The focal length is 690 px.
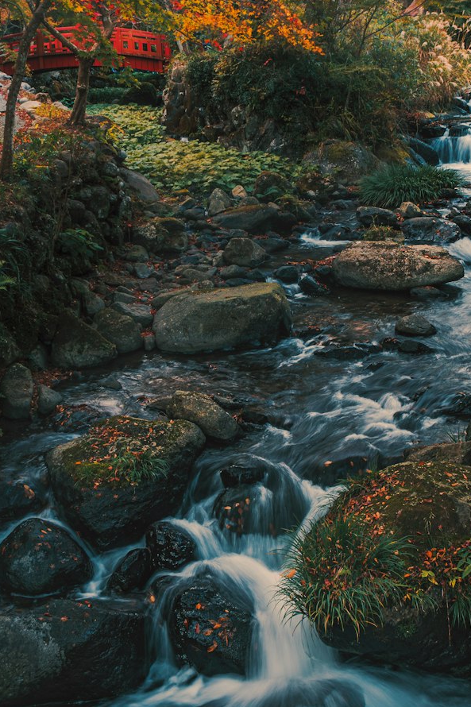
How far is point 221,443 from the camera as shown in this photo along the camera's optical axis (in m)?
6.53

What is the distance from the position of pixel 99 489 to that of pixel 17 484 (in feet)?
2.89

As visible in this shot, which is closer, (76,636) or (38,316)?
(76,636)

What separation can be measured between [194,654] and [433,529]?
5.89 ft

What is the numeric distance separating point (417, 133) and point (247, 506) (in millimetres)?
13946

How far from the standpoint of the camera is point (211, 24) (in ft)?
39.9

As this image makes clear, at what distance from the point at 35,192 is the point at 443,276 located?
5.70m

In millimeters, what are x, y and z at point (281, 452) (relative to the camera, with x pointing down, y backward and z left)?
(907, -6428, -436)

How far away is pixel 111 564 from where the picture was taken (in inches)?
212

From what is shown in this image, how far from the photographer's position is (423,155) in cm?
1623

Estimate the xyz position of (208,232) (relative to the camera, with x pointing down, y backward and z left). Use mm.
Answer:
(-2178, -12399, 465)

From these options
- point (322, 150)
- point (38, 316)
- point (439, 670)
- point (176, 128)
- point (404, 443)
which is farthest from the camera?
point (176, 128)

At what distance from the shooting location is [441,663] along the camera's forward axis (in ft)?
14.3

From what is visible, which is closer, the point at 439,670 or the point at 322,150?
the point at 439,670

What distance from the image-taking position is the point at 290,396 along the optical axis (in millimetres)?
7374

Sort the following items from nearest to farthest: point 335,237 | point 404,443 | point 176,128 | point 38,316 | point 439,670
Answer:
point 439,670
point 404,443
point 38,316
point 335,237
point 176,128

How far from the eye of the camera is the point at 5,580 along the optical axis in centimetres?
518

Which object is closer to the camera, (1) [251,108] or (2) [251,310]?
(2) [251,310]

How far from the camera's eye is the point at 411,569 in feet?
14.3

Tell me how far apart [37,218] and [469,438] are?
597cm

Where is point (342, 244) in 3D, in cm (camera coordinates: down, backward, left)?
(-188, -1173, -185)

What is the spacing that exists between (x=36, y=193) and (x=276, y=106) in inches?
327

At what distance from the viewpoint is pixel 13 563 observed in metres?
5.16
